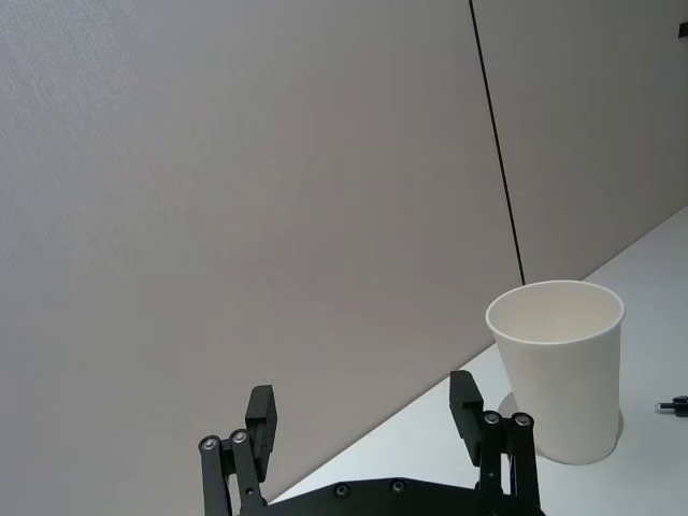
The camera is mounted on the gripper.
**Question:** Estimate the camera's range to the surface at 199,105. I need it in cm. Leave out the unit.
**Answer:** 29.4

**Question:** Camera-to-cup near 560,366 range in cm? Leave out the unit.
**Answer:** 26.6

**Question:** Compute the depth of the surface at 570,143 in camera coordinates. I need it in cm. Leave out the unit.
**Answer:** 50.3

